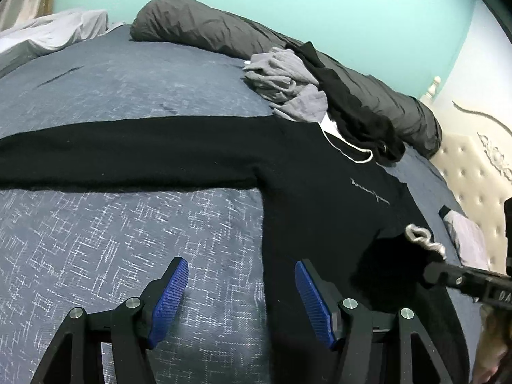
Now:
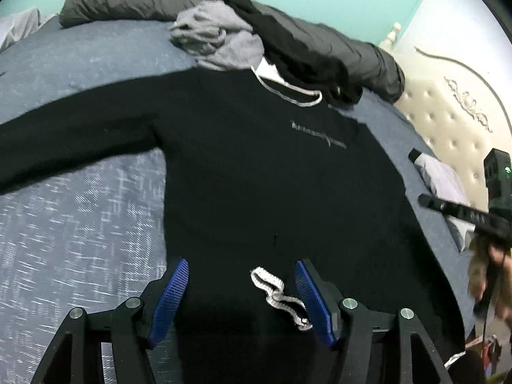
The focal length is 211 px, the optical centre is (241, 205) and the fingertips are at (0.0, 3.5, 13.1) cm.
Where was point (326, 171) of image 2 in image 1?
[375, 224]
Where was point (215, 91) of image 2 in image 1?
[295, 143]
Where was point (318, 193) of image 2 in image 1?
[370, 241]
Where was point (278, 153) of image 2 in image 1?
[343, 206]
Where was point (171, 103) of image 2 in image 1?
[264, 150]
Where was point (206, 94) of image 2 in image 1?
[289, 146]
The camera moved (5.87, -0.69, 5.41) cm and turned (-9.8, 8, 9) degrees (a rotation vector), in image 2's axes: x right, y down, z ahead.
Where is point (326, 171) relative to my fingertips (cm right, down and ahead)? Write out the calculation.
Same point in image 1: (375, 224)
Lens distortion: too large to triangulate
Depth by eye ≈ 26.1 cm
Right of the camera ≈ 11.2 cm
Down from the camera ≈ -4.4 cm
Offset = (right, down, depth) - fingertips = (11.2, -4.4, 26.1) - (0.0, 3.5, 13.1) = (11.2, -7.9, 13.0) cm
Between the fingers? no
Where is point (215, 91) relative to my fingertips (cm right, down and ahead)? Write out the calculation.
Same point in image 1: (295, 143)
Lens distortion: too large to triangulate
Depth by eye ≈ 26.9 cm
Right of the camera ≈ -3.7 cm
Down from the camera ≈ -16.2 cm
Offset = (right, down, depth) - fingertips = (-3.7, -16.2, 26.9) - (0.0, 3.5, 13.1) = (-3.7, -19.7, 13.8) cm
Between the fingers? no
